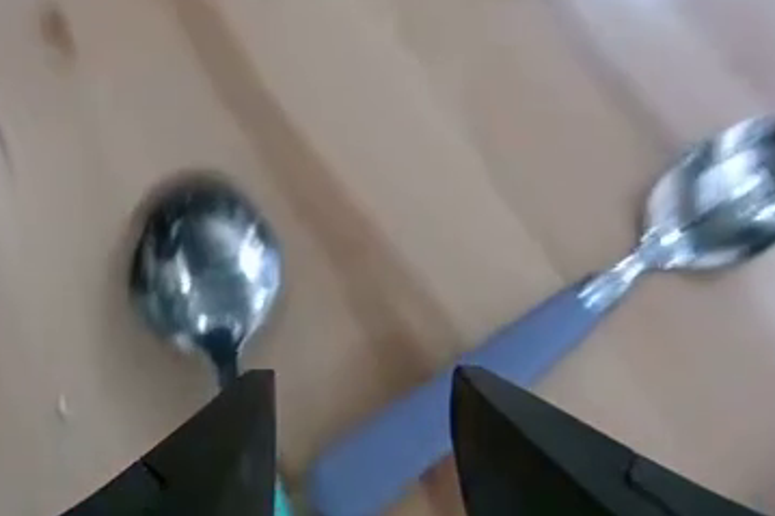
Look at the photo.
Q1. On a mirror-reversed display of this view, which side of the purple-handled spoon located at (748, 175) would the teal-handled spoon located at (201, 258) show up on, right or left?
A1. right

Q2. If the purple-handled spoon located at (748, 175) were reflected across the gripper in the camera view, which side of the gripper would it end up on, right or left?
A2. left

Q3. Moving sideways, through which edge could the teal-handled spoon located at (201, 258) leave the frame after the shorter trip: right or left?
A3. left

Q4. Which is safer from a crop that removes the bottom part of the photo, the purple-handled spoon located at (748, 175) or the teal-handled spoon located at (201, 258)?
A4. the purple-handled spoon

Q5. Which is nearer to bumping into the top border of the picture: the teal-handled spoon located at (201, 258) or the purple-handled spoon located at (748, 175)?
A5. the purple-handled spoon

